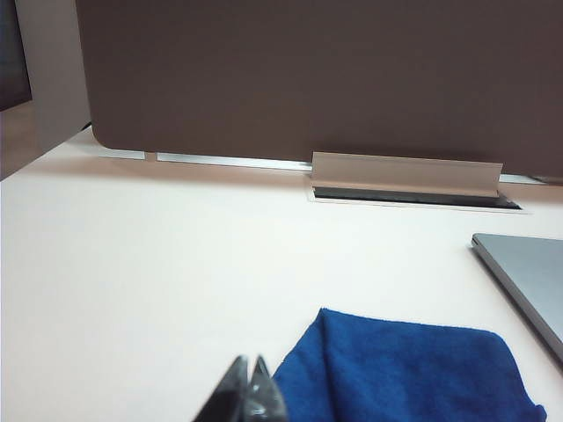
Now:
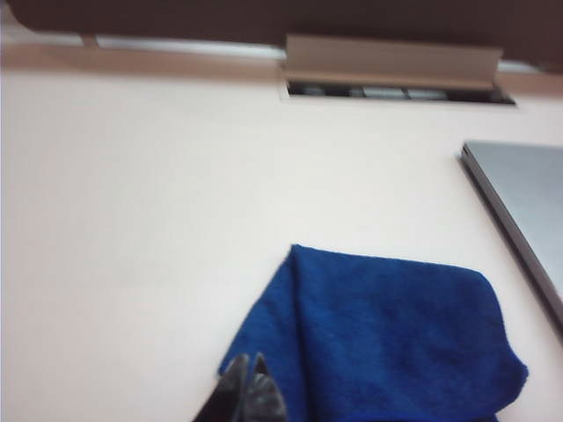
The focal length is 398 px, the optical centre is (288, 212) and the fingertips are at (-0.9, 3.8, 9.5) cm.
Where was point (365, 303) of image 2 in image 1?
[389, 359]
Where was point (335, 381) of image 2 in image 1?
[363, 414]
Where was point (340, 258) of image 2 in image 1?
[365, 321]
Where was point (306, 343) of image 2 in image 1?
[335, 386]
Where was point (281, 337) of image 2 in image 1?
[313, 383]
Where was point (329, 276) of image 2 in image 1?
[355, 334]
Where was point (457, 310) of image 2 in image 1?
[475, 363]
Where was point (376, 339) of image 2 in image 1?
[400, 388]
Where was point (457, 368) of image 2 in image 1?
[479, 416]
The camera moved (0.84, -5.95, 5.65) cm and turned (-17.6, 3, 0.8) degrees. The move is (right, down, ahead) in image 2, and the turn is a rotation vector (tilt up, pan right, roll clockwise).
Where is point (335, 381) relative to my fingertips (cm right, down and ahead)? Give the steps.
Match in image 1: (363, 414)
Lens distortion: small
With the camera's turn undone = (363, 414) rotated by (17.6, -3, -0.8) degrees = (337, 275)
Disparity in y = 275 - 381 = -106 px
Pixels from centre = 275 - 212 = 63 px
Depth = (focal length * move down - pixels from centre * move ahead) / disparity = (398 * (-5.95) - 63 * 5.65) / (-106) = (-2368.1 - 355.95) / (-106) = -2724.05 / (-106) = 25.7 cm
Right of the camera = (x - centre x) * depth / focal length = (335 - 288) * 25.7 / 398 = 3.0 cm
Down from the camera = (y - centre y) * depth / focal length = (381 - 212) * 25.7 / 398 = 10.9 cm
From the fingertips = (right, down, depth) - fingertips = (3.0, 10.9, 25.7) - (-0.9, 3.8, 9.5) = (3.9, 7.1, 16.2) cm
Is that point where the fingertips would close? no
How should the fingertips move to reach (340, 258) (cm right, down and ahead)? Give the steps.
Match in image 1: (365, 321)
Lens distortion: small
With the camera's turn undone = (365, 321) rotated by (17.6, -3, -0.8) degrees = (342, 195)
Disparity in y = 195 - 258 = -63 px
Pixels from centre = 195 - 212 = -17 px
Depth = (focal length * move down - pixels from centre * move ahead) / disparity = (398 * (-5.95) - (-17) * 5.65) / (-63) = (-2368.1 - (-96.05)) / (-63) = -2272.05 / (-63) = 36.1 cm
Right of the camera = (x - centre x) * depth / focal length = (340 - 288) * 36.1 / 398 = 4.7 cm
Down from the camera = (y - centre y) * depth / focal length = (258 - 212) * 36.1 / 398 = 4.2 cm
From the fingertips = (right, down, depth) - fingertips = (4.7, 4.2, 36.1) - (-0.9, 3.8, 9.5) = (5.6, 0.4, 26.6) cm
Is that point where the fingertips would close? no
